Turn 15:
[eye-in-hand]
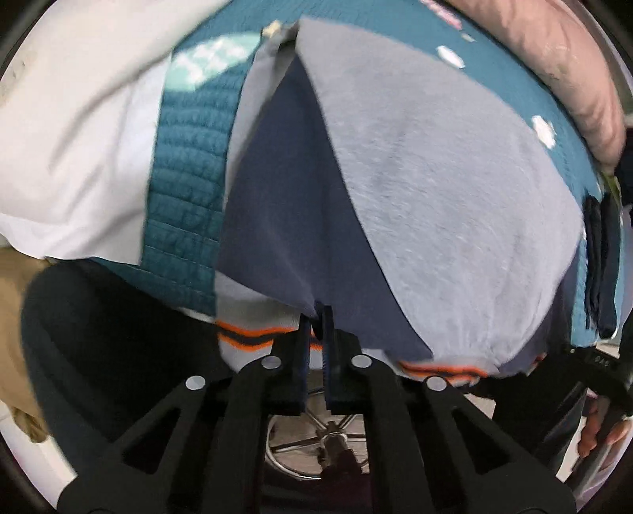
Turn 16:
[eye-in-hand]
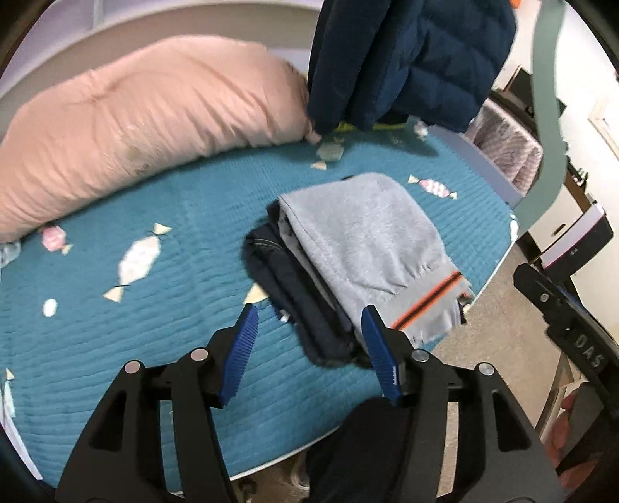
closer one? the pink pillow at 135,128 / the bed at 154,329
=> The bed.
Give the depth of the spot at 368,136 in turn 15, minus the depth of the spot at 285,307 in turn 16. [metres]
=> -0.148 metres.
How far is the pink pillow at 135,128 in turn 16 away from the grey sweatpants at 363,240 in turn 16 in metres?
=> Approx. 0.452 metres.
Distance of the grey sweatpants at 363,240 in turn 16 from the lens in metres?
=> Approx. 0.336 metres.
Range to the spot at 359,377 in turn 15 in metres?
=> Approx. 0.072 metres.
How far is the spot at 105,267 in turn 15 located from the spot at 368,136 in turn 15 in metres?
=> Approx. 0.224 metres.
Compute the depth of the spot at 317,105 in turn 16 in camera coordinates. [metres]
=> Approx. 0.431 metres.
